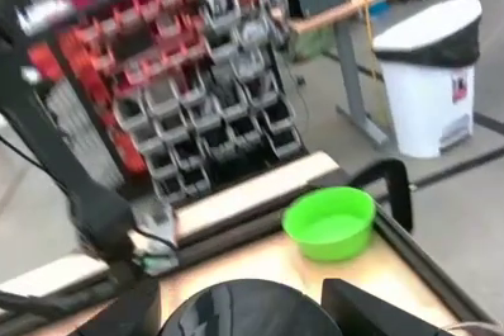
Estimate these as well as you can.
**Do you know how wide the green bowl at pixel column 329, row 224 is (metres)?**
0.117 m

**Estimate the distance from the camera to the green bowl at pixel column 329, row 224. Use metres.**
0.577 m

